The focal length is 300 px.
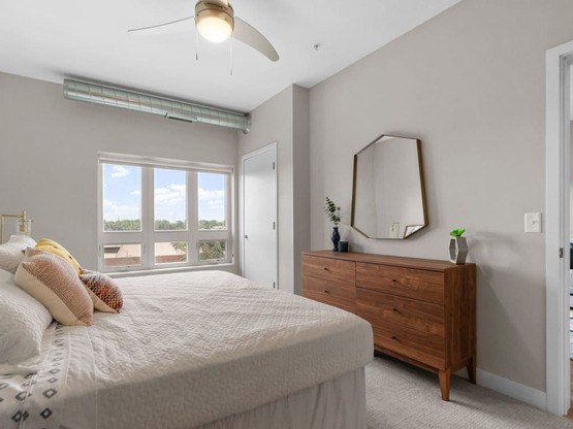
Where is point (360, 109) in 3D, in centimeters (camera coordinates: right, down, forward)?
(75, -107, 312)

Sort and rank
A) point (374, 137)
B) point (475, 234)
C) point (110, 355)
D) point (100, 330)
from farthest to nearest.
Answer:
point (374, 137), point (475, 234), point (100, 330), point (110, 355)

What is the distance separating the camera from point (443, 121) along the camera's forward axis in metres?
2.44

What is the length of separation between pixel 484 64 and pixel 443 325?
6.05 ft

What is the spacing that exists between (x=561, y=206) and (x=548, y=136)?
43 centimetres

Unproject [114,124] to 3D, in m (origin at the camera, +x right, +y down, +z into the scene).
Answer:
(-2.17, -1.13, 3.68)

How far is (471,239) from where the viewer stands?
7.46 feet

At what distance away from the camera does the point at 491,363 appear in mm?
2156

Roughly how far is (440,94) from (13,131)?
424cm

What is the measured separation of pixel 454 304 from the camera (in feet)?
6.70

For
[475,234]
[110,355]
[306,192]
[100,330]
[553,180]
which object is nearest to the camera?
[110,355]

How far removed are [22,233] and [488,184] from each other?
3.98 m

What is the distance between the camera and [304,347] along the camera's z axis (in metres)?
1.30

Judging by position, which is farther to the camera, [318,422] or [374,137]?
[374,137]

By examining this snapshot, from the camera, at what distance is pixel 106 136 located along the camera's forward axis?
3641 mm

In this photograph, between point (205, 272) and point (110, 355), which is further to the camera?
point (205, 272)

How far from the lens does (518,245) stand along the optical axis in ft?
6.73

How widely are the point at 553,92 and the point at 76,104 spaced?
443 cm

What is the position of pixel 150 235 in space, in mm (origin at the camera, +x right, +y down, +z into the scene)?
(-1882, 291, 4056)

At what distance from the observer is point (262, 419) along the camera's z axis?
1.20 metres

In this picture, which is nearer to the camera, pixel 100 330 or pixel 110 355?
pixel 110 355

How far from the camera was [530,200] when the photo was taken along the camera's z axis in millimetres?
2004

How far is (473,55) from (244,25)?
168 centimetres
